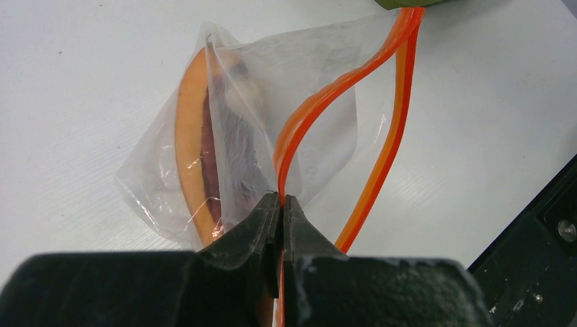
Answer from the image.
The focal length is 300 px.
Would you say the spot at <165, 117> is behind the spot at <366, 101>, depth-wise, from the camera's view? Nope.
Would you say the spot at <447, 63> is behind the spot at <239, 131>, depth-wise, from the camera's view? Yep.
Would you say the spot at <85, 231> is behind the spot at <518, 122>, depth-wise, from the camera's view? Nope.
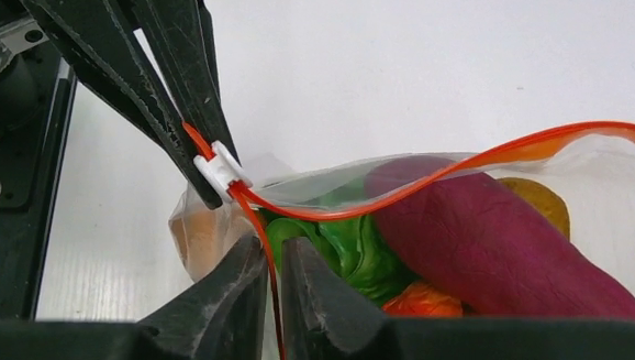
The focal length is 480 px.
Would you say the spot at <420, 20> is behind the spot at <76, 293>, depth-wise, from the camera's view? Yep.
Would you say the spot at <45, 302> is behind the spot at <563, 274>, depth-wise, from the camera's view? Yep.
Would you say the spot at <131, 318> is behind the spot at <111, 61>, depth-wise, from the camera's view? Yep.
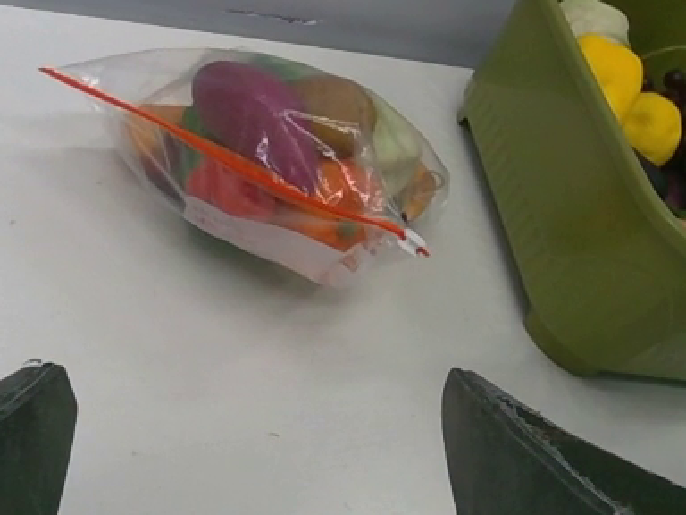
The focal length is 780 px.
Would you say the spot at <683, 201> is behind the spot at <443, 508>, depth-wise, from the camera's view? Yep.
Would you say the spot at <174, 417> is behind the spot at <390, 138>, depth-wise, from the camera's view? Nope.
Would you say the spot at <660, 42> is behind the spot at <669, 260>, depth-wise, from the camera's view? Yep.
